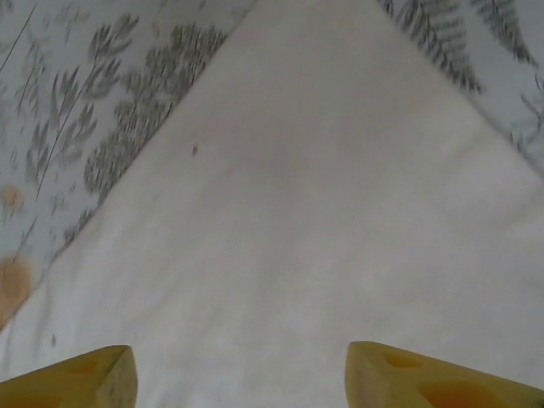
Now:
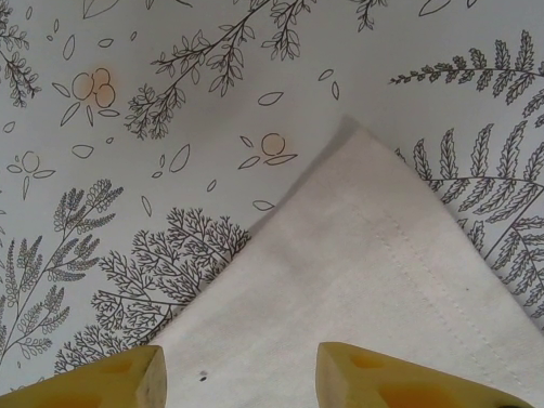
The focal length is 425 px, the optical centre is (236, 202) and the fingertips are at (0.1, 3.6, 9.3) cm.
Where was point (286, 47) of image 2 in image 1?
out of view
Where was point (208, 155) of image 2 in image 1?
out of view
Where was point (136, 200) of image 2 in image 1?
[148, 26]
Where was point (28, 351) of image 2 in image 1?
[64, 163]
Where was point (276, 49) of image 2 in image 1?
out of view
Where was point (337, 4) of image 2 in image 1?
out of view
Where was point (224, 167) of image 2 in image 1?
out of view
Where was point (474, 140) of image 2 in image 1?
out of view
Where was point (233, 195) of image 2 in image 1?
[217, 8]
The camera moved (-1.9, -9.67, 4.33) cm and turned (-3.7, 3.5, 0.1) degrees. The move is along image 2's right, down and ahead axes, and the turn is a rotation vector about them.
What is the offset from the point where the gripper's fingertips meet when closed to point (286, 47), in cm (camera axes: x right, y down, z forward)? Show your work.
In image 1: out of view, so can't triangulate
Estimated depth ≈ 12.7 cm
Right of the camera = (x - centre x) · depth / focal length = (286 - 236) · 12.7 / 425 = 1.5 cm
Down from the camera = (y - centre y) · depth / focal length = (47 - 202) · 12.7 / 425 = -4.6 cm
Offset = (right, down, depth) - fingertips = (1.5, -4.6, 12.7) - (0.1, 3.6, 9.3) = (1.4, -8.2, 3.4) cm
Is that point where the fingertips would close? no
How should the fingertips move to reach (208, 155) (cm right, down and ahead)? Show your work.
In image 1: out of view, so can't triangulate
Estimated depth ≈ 13.9 cm
Right of the camera = (x - centre x) · depth / focal length = (208 - 236) · 13.9 / 425 = -0.9 cm
Down from the camera = (y - centre y) · depth / focal length = (155 - 202) · 13.9 / 425 = -1.5 cm
Offset = (right, down, depth) - fingertips = (-0.9, -1.5, 13.9) - (0.1, 3.6, 9.3) = (-1.0, -5.1, 4.6) cm
Is that point where the fingertips would close? no
